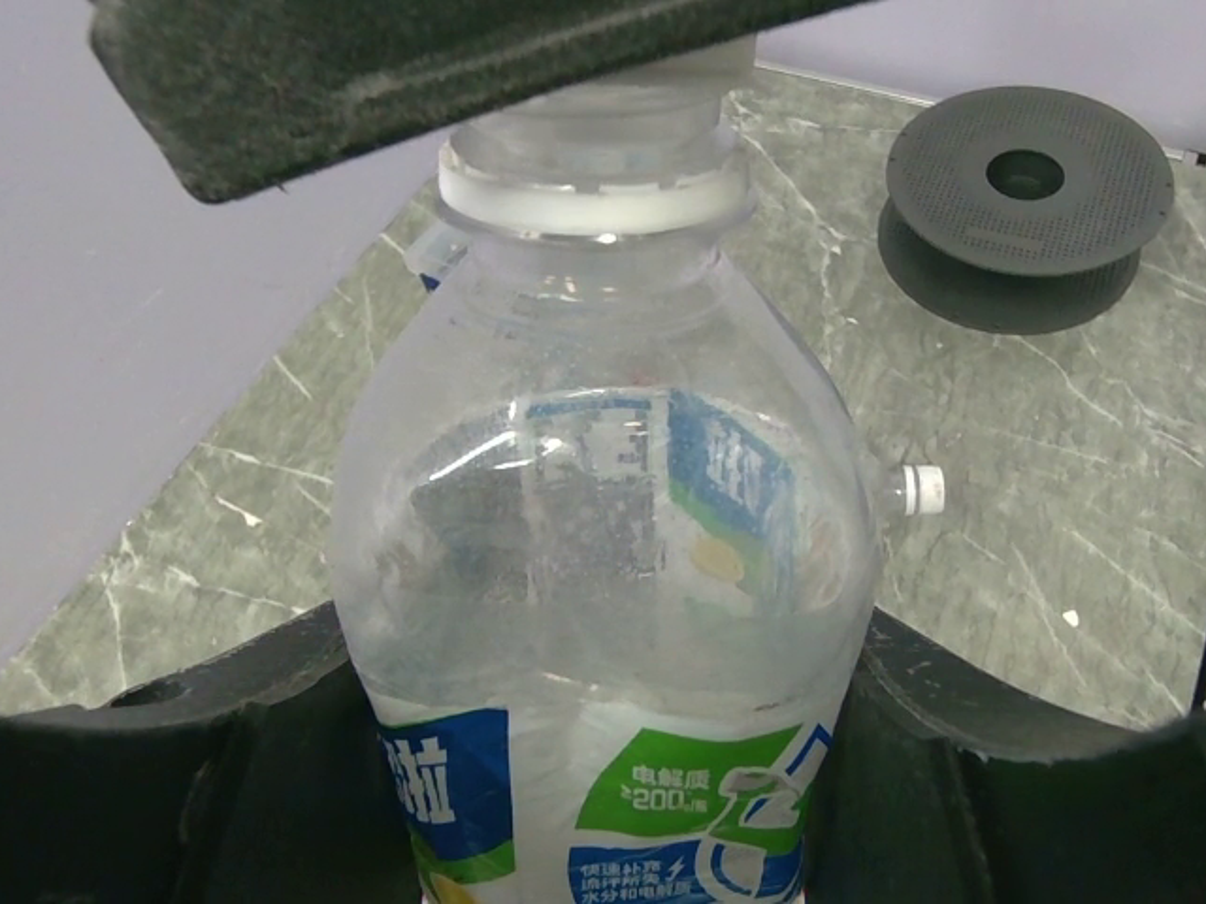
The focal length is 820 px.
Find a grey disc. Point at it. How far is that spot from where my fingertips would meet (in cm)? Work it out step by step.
Where the fingertips would meet: at (626, 552), depth ≈ 14.9 cm
Grey disc: at (1029, 177), depth ≈ 61.2 cm
Ahead = object depth − fingertip depth = 61.2 − 14.9 = 46.3 cm
Right of the fingertips ≈ 28.7 cm
Down from the fingertips ≈ -22.9 cm
Distance = √(ahead² + right² + down²) = √(46.3² + 28.7² + (-22.9)²) = 59.1 cm
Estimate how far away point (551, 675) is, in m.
0.080
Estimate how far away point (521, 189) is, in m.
0.073
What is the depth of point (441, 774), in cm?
8.6
